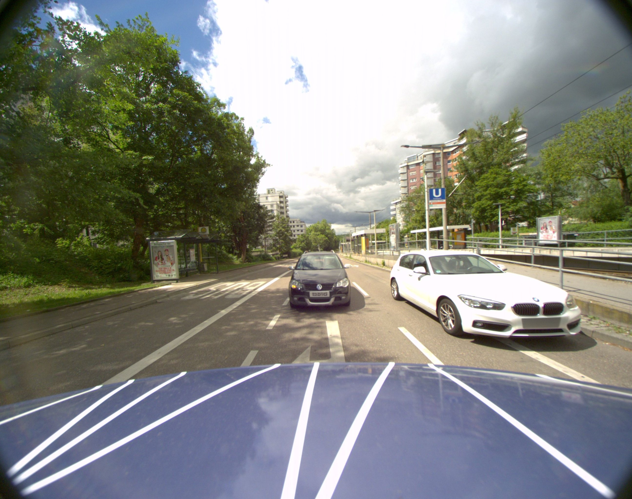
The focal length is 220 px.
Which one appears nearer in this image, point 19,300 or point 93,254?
point 19,300

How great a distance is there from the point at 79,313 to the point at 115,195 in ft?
11.5

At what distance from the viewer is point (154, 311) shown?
22.3 feet

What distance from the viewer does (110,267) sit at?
43.2 ft

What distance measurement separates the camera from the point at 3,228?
738 cm

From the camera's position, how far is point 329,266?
722 centimetres

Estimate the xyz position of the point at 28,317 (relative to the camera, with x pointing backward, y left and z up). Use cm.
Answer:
(-598, 778, -175)

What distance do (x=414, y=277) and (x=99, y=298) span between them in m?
10.8

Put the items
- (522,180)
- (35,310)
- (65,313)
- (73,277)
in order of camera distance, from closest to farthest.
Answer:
(65,313) < (35,310) < (73,277) < (522,180)

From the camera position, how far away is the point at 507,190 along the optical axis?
123 feet

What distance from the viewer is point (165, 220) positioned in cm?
1803

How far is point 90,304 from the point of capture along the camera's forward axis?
285 inches

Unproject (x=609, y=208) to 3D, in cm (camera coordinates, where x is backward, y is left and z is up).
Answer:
(-2913, -3836, 573)

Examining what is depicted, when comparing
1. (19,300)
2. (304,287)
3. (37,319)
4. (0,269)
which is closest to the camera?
(304,287)

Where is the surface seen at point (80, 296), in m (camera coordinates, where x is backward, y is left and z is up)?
(-9.53, 10.19, -1.90)

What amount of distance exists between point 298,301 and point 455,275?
3880mm

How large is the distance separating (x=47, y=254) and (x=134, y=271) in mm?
3836

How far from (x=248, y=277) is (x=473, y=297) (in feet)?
43.6

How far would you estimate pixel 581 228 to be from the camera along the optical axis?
22.5m

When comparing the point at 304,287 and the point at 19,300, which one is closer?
the point at 304,287

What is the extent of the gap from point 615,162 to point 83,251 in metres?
48.0

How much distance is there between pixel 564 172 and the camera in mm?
23613
